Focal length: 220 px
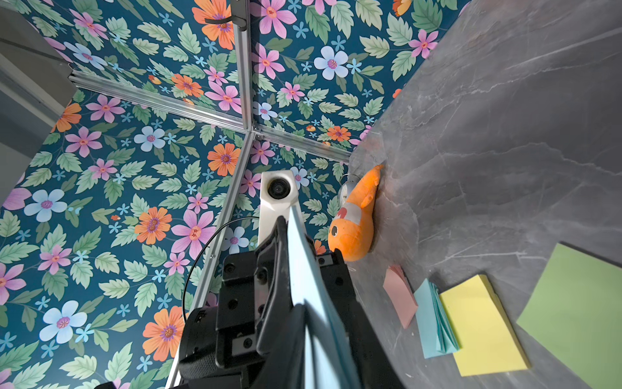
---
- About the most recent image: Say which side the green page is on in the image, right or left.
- Right
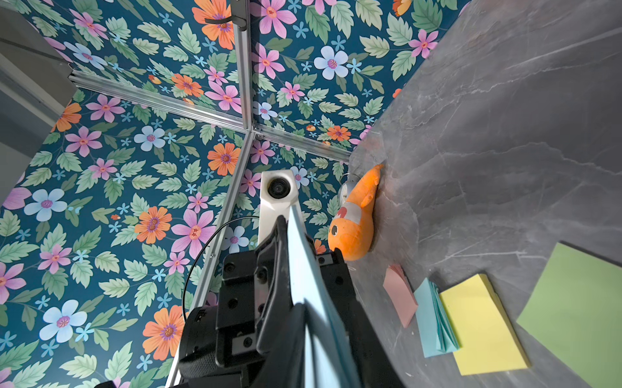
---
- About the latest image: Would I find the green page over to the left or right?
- Right
